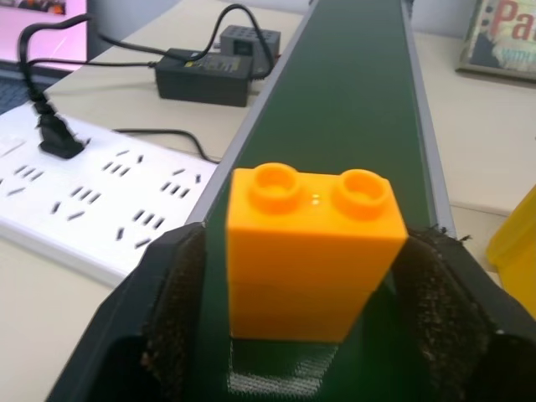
1. What's the grasp width for the orange-yellow block? In meters, please.
0.036
2. Which one's further back, the orange-yellow block or the white power strip?
white power strip
